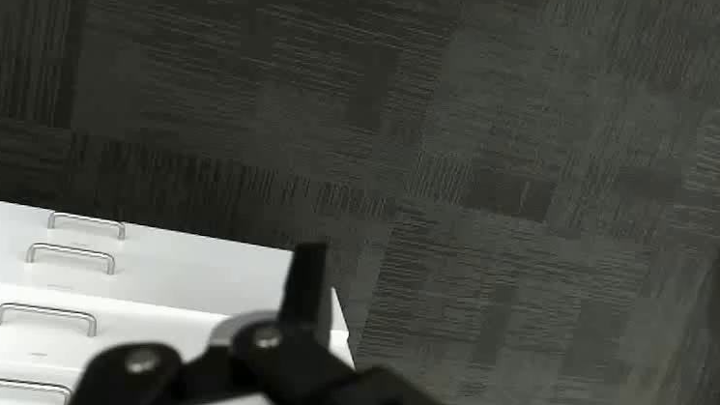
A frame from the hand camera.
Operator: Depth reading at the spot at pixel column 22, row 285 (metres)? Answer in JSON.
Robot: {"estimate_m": 1.04}
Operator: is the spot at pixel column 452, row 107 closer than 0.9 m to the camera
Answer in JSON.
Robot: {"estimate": false}
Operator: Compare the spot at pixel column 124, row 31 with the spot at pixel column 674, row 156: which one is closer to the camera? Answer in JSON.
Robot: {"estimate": "spot at pixel column 124, row 31"}
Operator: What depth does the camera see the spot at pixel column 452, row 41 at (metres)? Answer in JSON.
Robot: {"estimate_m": 1.49}
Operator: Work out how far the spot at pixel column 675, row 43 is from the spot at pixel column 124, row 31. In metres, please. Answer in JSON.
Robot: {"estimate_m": 1.18}
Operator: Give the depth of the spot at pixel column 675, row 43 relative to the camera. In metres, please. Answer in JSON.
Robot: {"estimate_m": 1.57}
